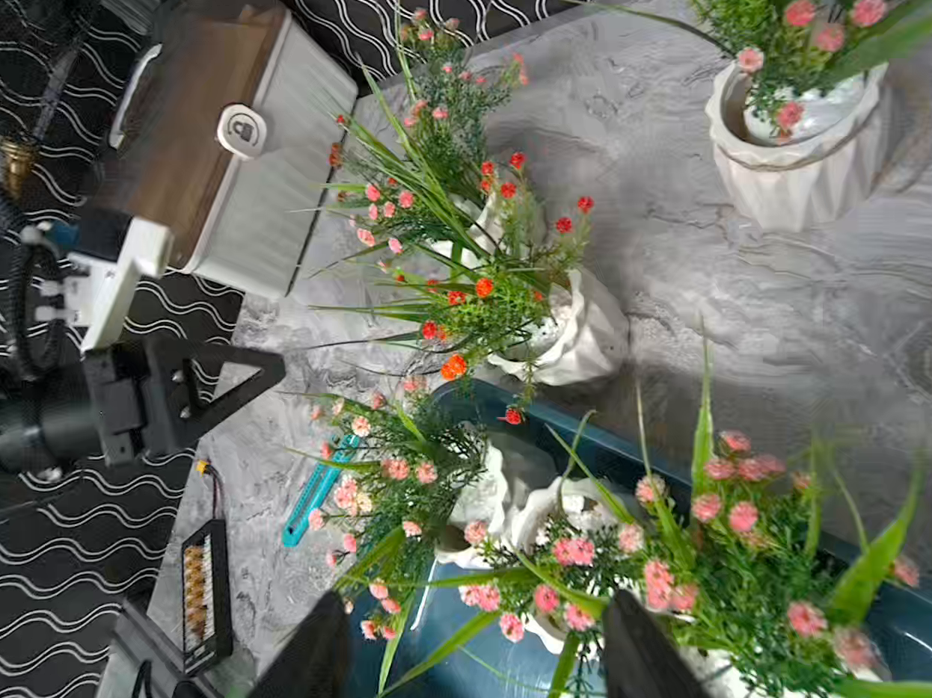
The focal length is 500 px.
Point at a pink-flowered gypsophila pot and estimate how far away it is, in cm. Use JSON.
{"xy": [796, 181], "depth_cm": 28.4}
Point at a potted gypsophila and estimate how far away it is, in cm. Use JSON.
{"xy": [801, 4], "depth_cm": 19.9}
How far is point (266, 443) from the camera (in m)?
0.599
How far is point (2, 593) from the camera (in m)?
0.581
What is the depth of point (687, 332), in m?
0.353
